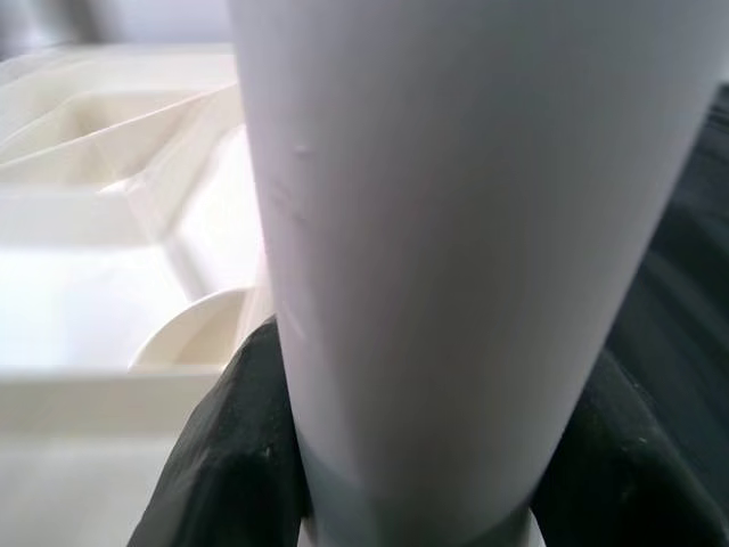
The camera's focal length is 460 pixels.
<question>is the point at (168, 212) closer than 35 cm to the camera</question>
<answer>Yes.</answer>
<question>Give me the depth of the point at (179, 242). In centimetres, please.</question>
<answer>22.4</answer>
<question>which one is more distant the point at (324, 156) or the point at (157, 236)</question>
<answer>point at (157, 236)</answer>
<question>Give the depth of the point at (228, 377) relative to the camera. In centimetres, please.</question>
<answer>6.5</answer>
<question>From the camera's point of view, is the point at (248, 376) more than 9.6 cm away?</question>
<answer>No.</answer>
